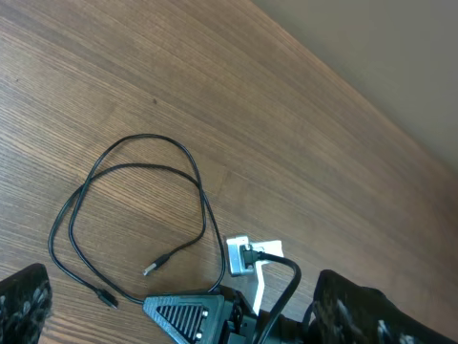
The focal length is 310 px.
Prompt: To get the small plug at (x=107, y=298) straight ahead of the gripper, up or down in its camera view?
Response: Down.

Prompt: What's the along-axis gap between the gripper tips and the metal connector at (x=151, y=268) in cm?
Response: 18.1 cm.

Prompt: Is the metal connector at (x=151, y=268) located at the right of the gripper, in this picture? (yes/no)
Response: No.

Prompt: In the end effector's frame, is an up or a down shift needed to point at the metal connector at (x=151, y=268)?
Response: Down.

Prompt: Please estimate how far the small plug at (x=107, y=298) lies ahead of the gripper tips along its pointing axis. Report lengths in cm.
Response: 14.3 cm.

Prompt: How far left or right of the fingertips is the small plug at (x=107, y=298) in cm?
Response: Left by 7.6 cm.

